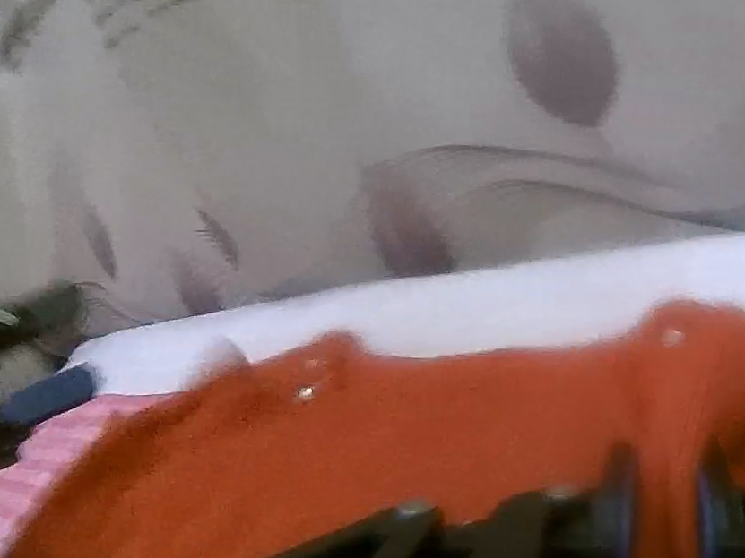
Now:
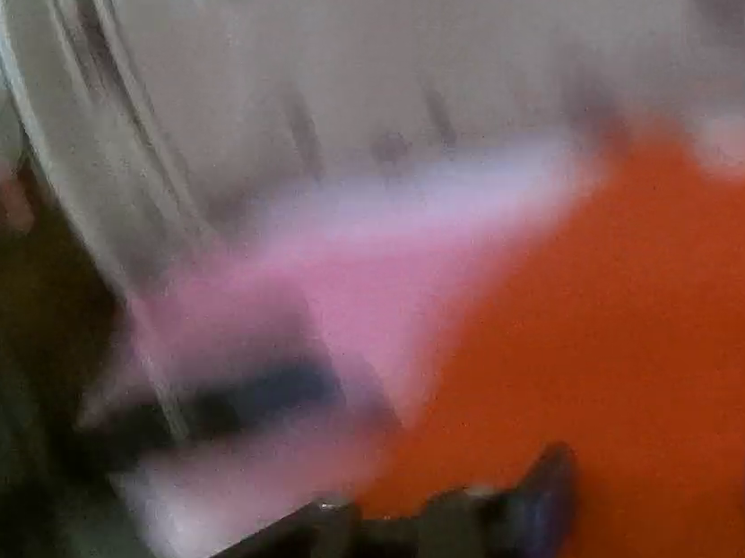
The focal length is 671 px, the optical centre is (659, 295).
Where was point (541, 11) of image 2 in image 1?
[331, 111]
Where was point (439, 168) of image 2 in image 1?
[246, 309]
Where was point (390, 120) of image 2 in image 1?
[186, 250]
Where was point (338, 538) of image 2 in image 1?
on the gripper
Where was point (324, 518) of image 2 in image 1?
on the gripper
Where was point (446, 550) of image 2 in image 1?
on the gripper
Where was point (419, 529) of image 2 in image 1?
on the gripper
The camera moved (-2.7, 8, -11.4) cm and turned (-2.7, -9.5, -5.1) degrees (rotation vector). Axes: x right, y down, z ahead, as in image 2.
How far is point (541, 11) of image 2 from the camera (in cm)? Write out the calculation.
Same point in image 1: (331, 111)
Lens distortion: too large to triangulate
Depth ≈ 46.1 cm
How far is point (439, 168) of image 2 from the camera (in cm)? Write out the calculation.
Same point in image 1: (246, 309)
Lens distortion: too large to triangulate
Depth ≈ 57.5 cm
